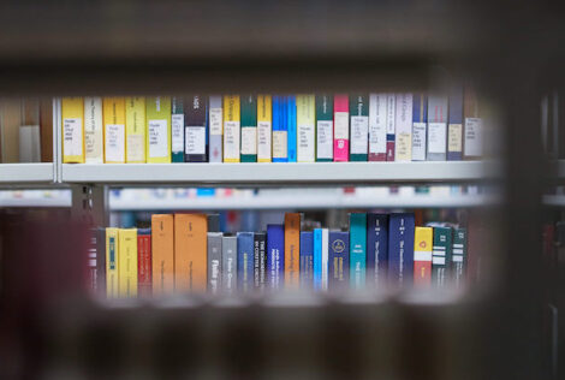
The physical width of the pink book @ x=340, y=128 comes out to 2.6 centimetres.
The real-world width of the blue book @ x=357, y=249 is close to 2.8 centimetres.
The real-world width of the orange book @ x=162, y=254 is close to 3.7 centimetres.
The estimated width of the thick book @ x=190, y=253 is 5.8 centimetres.
